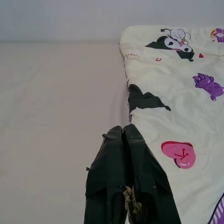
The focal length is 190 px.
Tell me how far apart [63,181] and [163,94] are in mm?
350

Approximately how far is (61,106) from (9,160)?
209 millimetres

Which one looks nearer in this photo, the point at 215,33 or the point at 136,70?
the point at 136,70

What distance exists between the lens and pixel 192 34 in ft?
2.75

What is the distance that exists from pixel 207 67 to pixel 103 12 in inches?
20.07

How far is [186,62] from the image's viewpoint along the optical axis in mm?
681

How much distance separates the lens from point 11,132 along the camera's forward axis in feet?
1.63

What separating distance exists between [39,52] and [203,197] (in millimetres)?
821

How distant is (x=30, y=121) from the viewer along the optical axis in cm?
52.8

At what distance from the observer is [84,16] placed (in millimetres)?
860

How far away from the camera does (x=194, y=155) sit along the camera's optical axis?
397 mm

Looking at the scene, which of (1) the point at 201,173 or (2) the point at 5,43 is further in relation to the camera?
(2) the point at 5,43

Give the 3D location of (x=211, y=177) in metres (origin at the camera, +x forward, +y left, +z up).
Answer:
(0.361, -0.184, -0.121)

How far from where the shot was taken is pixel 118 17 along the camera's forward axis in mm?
861

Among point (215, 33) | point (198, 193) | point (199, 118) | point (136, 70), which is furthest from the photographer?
point (215, 33)

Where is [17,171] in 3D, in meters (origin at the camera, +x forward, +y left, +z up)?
(0.417, 0.214, -0.135)

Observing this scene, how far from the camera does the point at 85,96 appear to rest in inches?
24.03

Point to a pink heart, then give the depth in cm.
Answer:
[179,153], 39.7 cm
